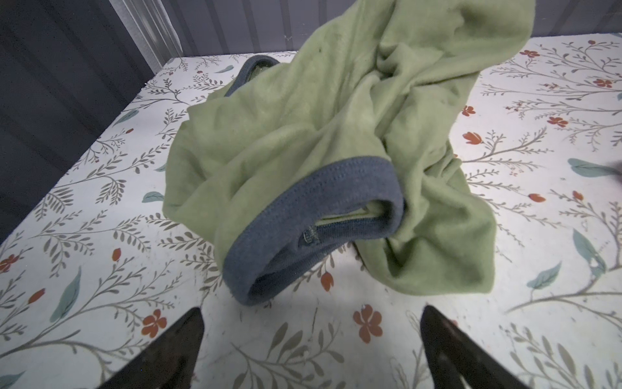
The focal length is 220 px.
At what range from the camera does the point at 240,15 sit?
338 millimetres

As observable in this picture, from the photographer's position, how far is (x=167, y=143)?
227 mm

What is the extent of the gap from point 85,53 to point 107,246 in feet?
0.84

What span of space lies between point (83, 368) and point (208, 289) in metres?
0.07

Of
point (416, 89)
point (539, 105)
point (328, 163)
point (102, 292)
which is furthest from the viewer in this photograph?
point (539, 105)

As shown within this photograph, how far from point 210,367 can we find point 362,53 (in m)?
0.21

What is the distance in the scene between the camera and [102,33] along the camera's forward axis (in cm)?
28.7

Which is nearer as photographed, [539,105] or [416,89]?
[416,89]

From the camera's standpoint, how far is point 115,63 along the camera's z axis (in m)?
0.30

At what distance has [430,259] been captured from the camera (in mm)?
118

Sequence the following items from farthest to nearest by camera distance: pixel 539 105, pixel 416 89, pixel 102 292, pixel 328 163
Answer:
pixel 539 105 > pixel 102 292 > pixel 416 89 > pixel 328 163

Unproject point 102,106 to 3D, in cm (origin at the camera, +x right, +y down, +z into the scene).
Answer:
(-27.6, -10.9, 28.7)

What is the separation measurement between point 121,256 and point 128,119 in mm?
178

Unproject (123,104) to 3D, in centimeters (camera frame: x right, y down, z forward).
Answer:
(-27.2, -12.2, 31.6)

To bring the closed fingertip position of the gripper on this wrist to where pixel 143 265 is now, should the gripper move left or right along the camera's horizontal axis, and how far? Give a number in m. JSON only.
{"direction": "left", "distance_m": 0.117}

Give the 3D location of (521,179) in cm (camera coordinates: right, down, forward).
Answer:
(16.2, -1.1, 16.7)

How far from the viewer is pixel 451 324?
0.08 m

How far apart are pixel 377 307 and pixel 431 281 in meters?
0.03

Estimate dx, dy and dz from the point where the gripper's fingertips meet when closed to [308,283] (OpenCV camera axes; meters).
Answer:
(-0.001, 0.002, 0.044)

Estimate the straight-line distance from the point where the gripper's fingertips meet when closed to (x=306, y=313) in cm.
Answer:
3.7

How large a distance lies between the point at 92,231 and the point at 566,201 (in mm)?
355

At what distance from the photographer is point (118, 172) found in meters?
0.21

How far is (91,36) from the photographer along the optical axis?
0.904ft

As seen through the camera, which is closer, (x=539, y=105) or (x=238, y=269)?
(x=238, y=269)

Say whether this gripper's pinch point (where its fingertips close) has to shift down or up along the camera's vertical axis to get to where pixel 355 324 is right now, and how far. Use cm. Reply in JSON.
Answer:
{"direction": "down", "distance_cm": 1.8}

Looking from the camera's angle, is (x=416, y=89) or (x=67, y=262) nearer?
(x=416, y=89)

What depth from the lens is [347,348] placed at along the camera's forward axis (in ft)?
0.38
